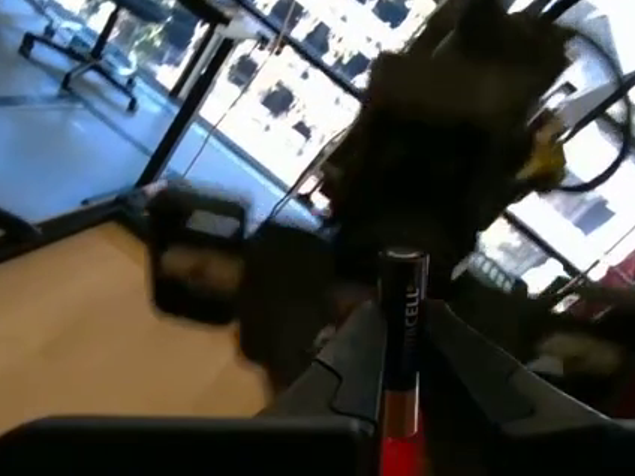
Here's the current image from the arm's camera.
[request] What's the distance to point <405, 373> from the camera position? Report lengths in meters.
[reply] Roughly 0.092 m.
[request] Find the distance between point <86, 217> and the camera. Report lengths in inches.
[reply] Roughly 24.4 in.
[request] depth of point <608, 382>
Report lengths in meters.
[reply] Roughly 0.168 m.
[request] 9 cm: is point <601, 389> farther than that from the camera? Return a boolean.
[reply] True
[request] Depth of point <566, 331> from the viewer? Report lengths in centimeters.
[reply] Roughly 17.2 cm.
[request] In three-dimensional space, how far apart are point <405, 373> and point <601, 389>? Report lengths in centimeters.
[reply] Roughly 12.0 cm.
